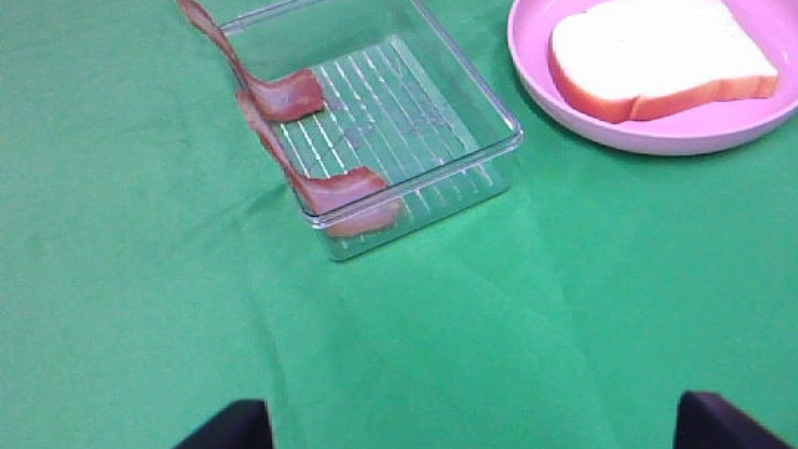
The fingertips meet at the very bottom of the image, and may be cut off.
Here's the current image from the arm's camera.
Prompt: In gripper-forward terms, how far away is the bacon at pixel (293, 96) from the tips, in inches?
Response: 16.2 in.

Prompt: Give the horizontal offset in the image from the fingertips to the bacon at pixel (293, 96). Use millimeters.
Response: Left 116 mm.

